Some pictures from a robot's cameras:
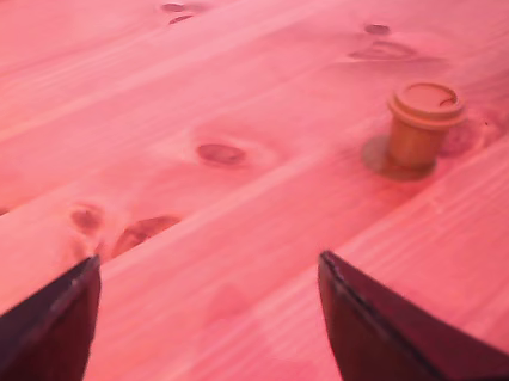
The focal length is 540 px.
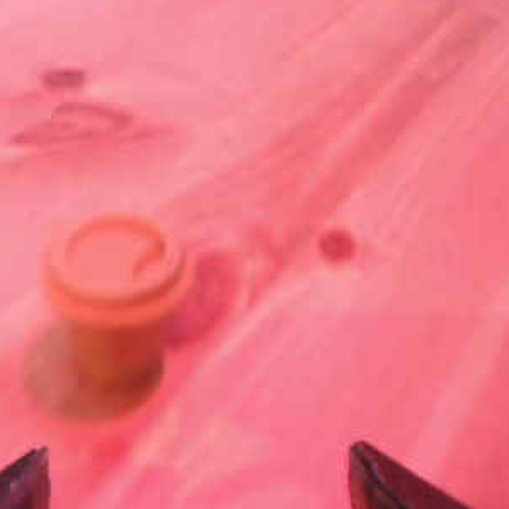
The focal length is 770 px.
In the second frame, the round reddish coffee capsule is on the left.
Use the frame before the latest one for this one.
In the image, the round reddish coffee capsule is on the right.
